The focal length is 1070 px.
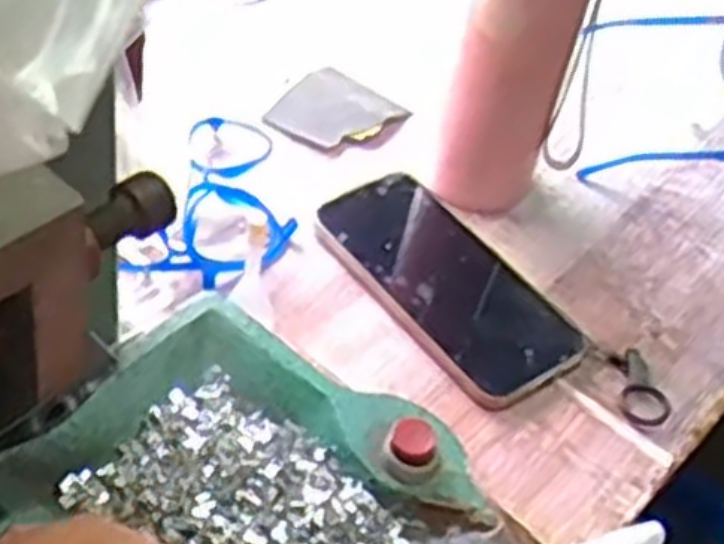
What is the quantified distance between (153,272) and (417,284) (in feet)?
0.479

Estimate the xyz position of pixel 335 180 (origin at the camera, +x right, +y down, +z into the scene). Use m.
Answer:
(-0.017, -0.056, 0.654)

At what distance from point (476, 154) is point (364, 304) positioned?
0.118m

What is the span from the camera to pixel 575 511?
0.529 metres

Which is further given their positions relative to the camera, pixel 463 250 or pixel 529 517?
pixel 463 250

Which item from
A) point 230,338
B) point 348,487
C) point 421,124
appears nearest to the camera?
point 348,487

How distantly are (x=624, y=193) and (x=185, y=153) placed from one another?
0.280 meters

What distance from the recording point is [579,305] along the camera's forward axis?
2.031ft

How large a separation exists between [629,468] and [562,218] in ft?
0.575

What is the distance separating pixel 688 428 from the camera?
1.901 feet

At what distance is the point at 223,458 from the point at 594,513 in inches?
7.63

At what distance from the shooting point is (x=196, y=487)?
0.431 m

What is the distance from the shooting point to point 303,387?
46.7 cm

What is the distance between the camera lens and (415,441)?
1.442ft

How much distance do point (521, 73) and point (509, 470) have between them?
0.220 m

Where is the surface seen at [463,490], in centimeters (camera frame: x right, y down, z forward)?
(4.0, 8.8, 44.1)

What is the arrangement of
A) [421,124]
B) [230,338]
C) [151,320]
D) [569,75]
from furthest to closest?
[421,124] → [569,75] → [151,320] → [230,338]

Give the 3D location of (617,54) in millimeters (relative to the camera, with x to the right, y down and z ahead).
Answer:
(184, -158, 798)

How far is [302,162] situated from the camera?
66.4 cm

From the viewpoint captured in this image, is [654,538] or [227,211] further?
[227,211]

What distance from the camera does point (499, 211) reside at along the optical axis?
673mm

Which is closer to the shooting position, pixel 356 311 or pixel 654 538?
pixel 654 538

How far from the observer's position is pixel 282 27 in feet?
2.480
